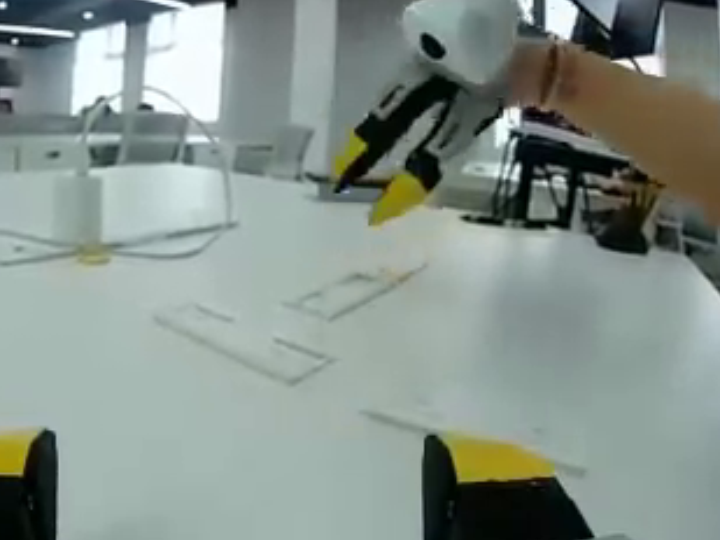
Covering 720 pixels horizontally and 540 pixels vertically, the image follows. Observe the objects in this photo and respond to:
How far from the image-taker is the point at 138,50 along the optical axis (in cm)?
503.0

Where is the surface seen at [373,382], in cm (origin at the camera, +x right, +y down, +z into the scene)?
(0.9, 6.0, 25.8)

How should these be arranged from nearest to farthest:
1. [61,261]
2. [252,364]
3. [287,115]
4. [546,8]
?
1. [252,364]
2. [61,261]
3. [546,8]
4. [287,115]

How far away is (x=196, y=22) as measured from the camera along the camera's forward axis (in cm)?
496.9

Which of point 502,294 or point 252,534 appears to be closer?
point 252,534

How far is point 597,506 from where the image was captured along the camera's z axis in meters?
0.174

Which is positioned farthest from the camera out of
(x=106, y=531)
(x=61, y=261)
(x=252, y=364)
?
(x=61, y=261)

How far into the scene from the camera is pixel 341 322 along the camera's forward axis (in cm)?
32.9

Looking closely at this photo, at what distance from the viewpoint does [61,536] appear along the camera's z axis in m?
0.123

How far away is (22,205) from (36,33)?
580.6 cm

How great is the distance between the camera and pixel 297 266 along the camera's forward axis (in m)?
0.435

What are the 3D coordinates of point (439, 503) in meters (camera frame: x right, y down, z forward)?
(0.020, 0.051, 0.099)

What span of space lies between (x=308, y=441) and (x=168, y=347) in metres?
0.106

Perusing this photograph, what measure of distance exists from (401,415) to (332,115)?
4.681m

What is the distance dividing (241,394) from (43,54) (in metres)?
6.232

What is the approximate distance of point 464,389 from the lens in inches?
10.32

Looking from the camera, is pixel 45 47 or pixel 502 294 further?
pixel 45 47

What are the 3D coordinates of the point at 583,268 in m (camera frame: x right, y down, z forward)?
(0.282, 0.002, 0.570)

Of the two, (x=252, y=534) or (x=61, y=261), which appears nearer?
(x=252, y=534)

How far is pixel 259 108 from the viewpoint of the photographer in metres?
4.262

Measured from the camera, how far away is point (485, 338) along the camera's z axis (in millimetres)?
331

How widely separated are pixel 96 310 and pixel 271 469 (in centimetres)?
17.8

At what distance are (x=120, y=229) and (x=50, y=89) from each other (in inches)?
226.80
